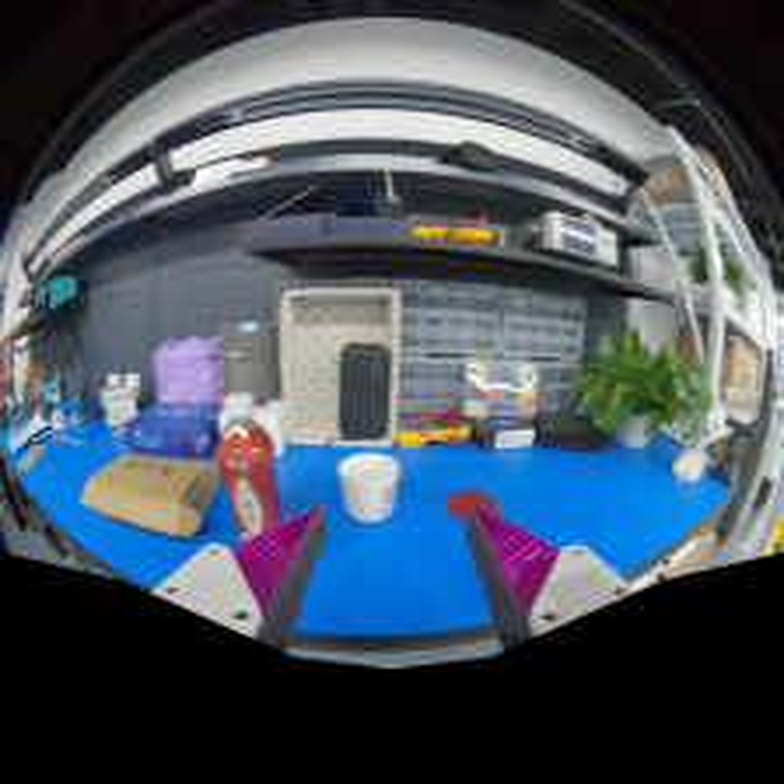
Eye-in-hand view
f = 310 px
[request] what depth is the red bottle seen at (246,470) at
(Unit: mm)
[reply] About 276 mm from the camera.
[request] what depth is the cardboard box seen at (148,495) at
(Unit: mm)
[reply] About 317 mm from the camera.
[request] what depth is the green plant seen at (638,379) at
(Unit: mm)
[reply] About 574 mm from the camera.
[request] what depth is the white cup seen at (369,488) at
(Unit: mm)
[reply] About 406 mm from the camera.
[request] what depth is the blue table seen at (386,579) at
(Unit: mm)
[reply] About 323 mm from the camera.
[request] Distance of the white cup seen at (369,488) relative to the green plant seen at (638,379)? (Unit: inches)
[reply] I'd say 26.9 in.
